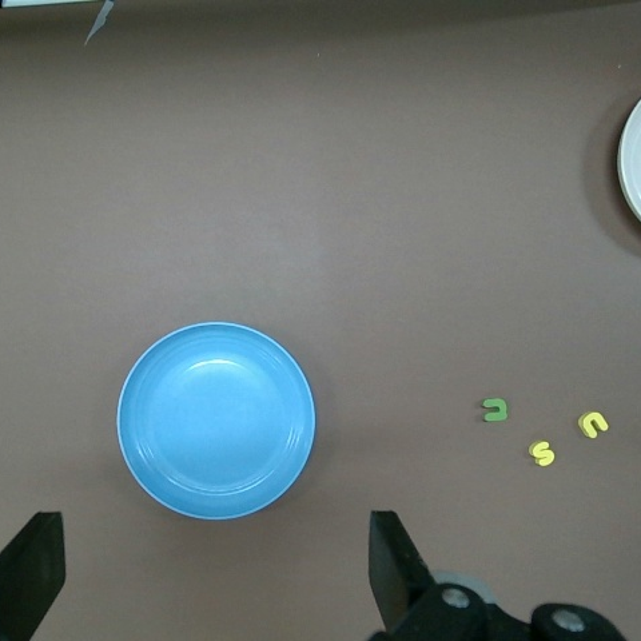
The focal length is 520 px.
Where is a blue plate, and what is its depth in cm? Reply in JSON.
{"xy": [215, 414], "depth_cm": 53.8}
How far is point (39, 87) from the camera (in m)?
0.554
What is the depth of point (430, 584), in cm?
11.4
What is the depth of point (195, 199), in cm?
55.3
